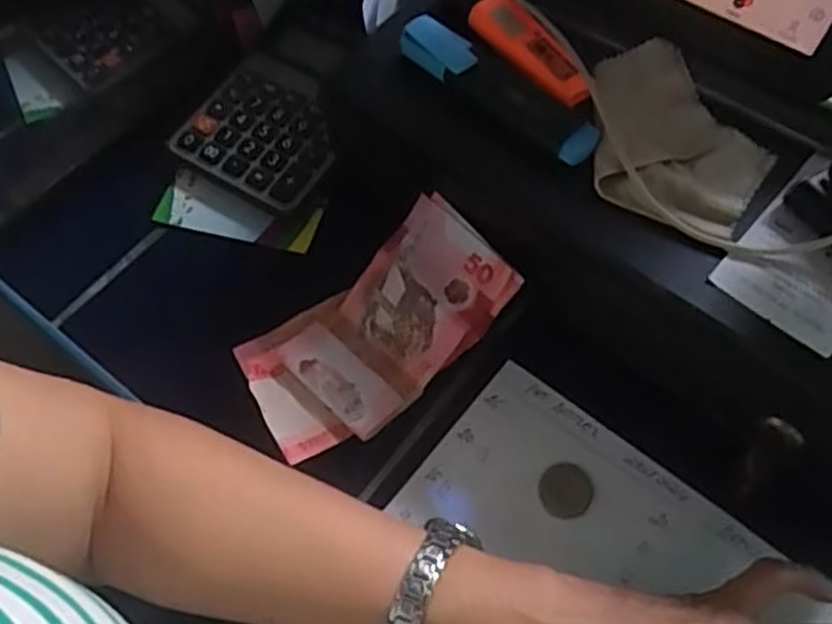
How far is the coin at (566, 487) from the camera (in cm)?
35.9
